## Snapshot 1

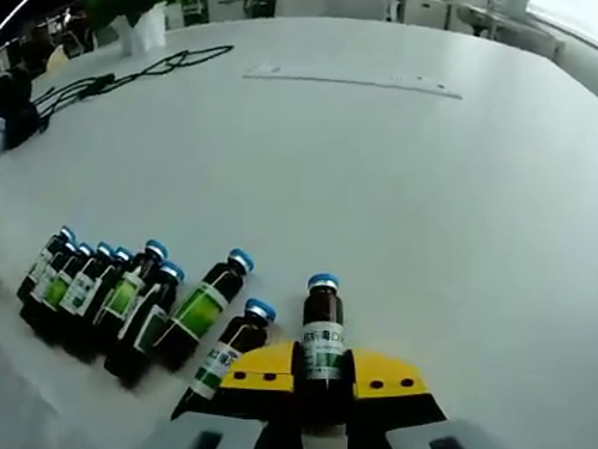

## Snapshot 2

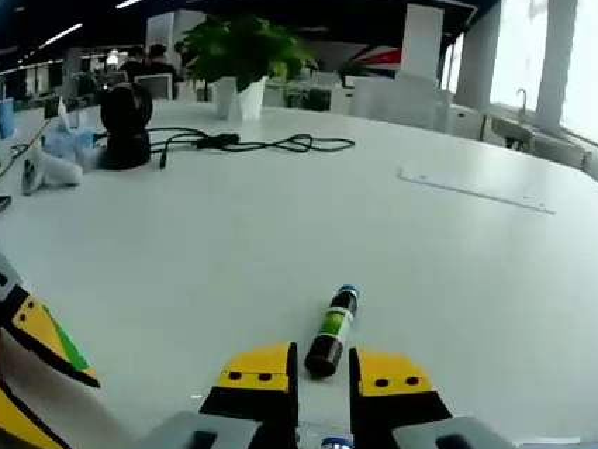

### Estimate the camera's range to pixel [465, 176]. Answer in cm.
48.8 cm

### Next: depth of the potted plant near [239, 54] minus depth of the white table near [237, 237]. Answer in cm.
38.1 cm

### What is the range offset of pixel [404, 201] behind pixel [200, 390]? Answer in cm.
23.4 cm

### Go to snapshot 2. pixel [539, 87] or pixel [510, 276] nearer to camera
Pixel [510, 276]

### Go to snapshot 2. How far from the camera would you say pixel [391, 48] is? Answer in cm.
493.5 cm

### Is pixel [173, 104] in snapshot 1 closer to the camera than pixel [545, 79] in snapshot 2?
Yes

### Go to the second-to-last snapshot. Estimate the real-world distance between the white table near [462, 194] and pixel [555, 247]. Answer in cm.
8.1 cm

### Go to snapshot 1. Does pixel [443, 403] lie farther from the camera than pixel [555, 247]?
No

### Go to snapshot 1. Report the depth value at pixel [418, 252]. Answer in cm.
16.1 cm

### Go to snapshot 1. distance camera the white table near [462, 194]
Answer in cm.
19.2 cm

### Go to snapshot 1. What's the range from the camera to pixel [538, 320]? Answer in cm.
11.8 cm

